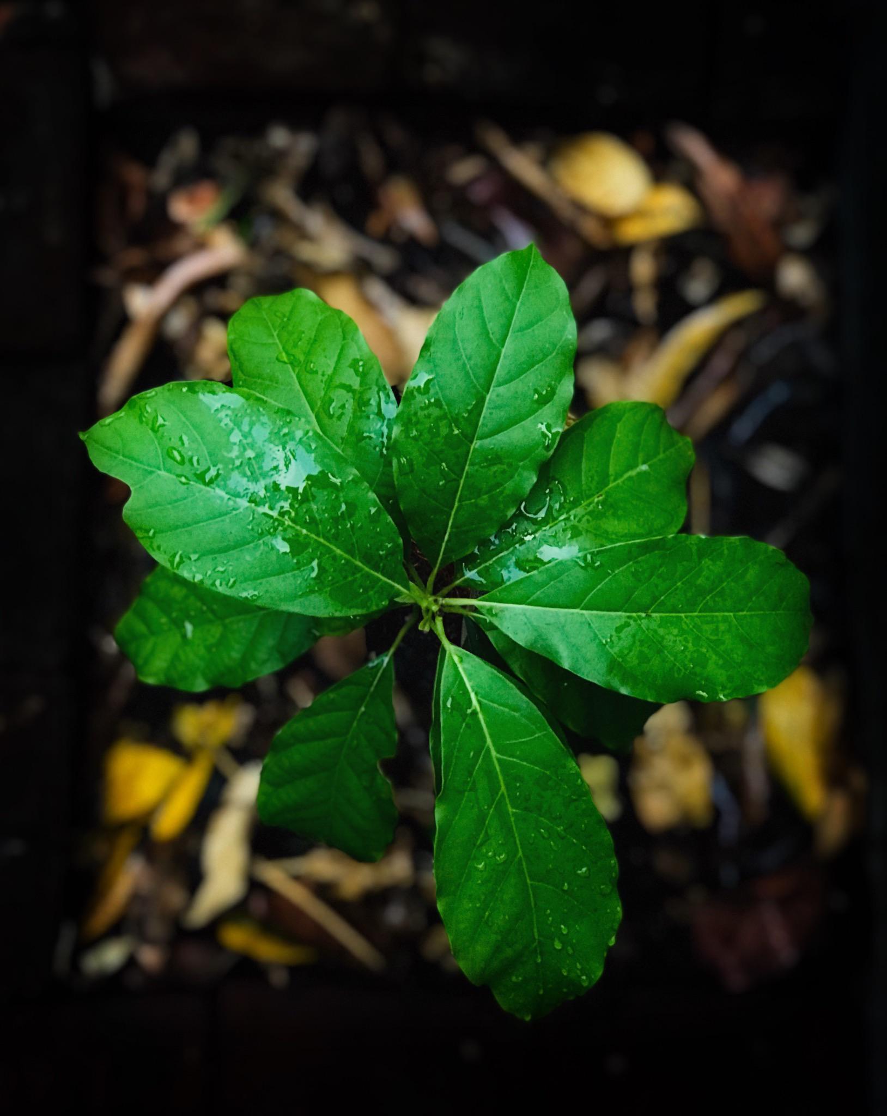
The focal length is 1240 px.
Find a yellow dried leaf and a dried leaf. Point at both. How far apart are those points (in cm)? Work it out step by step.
Yellow dried leaf: pixel (800, 737), depth ≈ 56.3 cm
Dried leaf: pixel (226, 849), depth ≈ 55.7 cm
Offset in the image plane ≈ 26.3 cm
Depth offset = 56.3 − 55.7 = 0.6 cm
Distance = √(offset in the image plane² + depth offset²) = √(26.3² + 0.6²) = 26.3 cm
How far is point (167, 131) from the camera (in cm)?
56.5
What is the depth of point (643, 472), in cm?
34.8
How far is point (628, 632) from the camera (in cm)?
33.5
